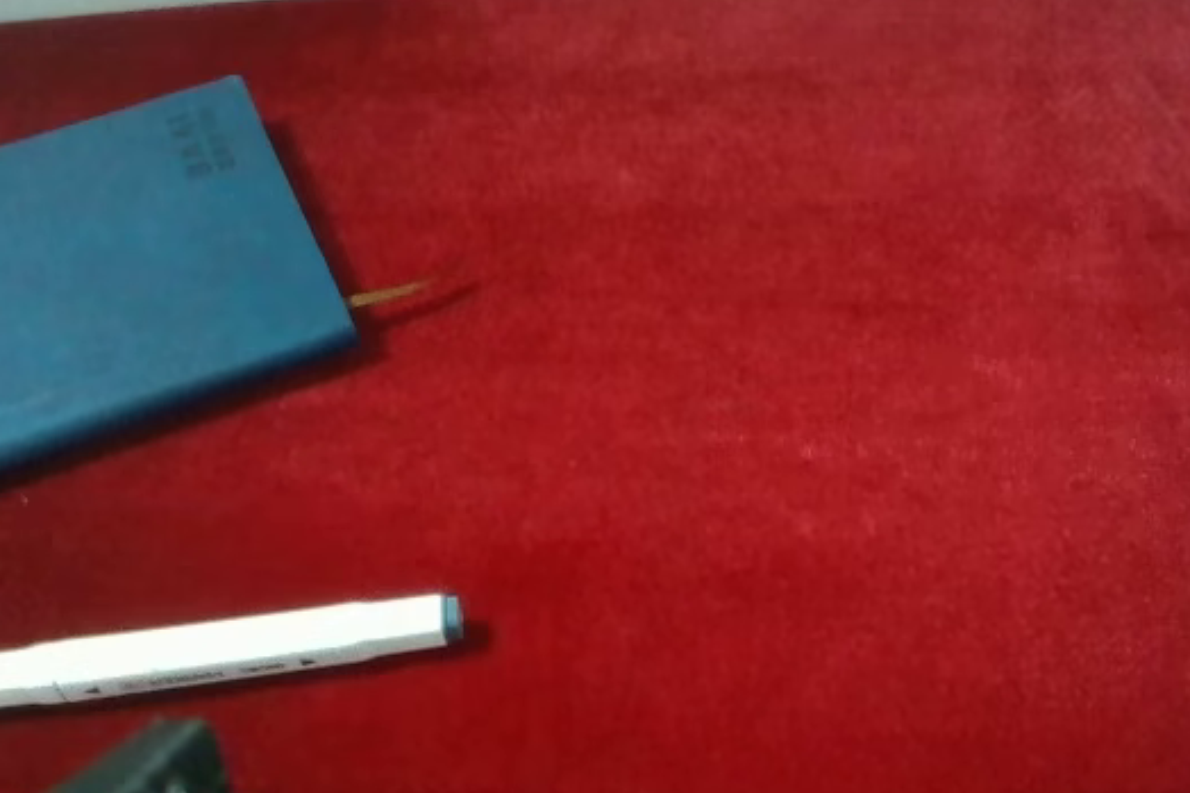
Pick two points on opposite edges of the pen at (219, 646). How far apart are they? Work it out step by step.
Real span ≈ 1.8 cm
Edge pixels: (216, 621), (224, 679)
Span in the image = sqrt((224 - 216)^2 + (679 - 621)^2) = 59 px
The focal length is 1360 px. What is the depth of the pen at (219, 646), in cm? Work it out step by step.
Distance = focal length * real span / span in the image = 1360 * 1.8 / 59 = 41.5 cm
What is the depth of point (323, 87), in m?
0.608
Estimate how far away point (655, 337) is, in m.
0.503
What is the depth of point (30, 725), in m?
0.408
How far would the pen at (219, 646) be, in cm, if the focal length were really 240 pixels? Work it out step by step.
Distance = focal length * real span / span in the image = 240 * 1.8 / 59 = 7.3 cm
